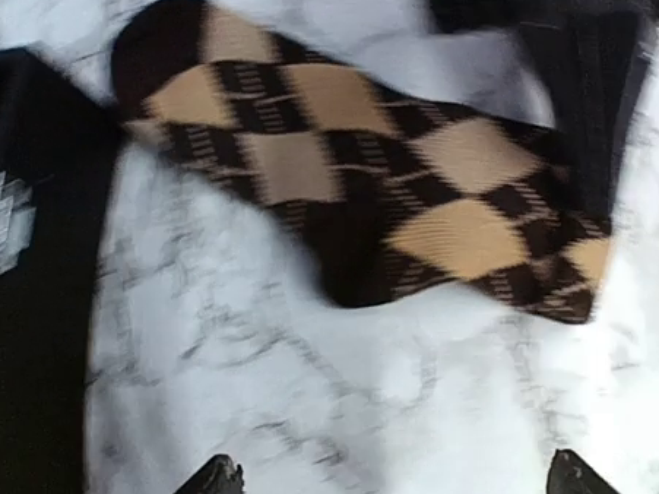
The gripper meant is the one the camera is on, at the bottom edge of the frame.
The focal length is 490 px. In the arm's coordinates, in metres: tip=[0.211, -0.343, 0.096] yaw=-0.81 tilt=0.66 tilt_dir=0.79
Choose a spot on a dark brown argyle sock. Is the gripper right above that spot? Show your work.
Dark brown argyle sock: at (411, 193)
Spot straight below the gripper: (400, 416)
Error right in the image ≈ 0.005 m
Error up in the image ≈ 0.084 m
Image right, in the arm's axes = (cos(yaw), sin(yaw)) = (cos(-0.81), sin(-0.81)) = (0.689, -0.724)
Image up, in the arm's axes = (-sin(yaw), cos(yaw)) = (0.724, 0.689)
Move = error right * image right + error up * image up = 0.005 * (0.689, -0.724) + 0.084 * (0.724, 0.689) = (0.064, 0.054) m
Target = tip + move = (0.211, -0.343) + (0.064, 0.054) = (0.275, -0.289) m
Distance to move = sqrt(0.064^2 + 0.054^2) = 0.084 m
Lined up (within 0.02 m)? 0.084 >= 0.02, so no
